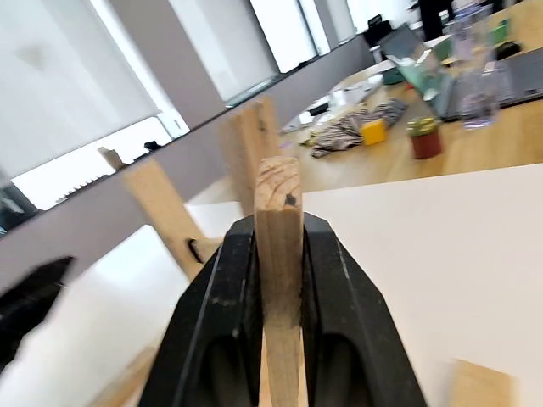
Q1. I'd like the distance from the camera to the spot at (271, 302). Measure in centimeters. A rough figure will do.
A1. about 8 cm

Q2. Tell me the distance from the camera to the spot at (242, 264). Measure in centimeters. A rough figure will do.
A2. about 7 cm

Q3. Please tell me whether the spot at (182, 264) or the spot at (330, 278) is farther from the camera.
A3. the spot at (182, 264)

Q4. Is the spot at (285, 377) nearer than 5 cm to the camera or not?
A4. no

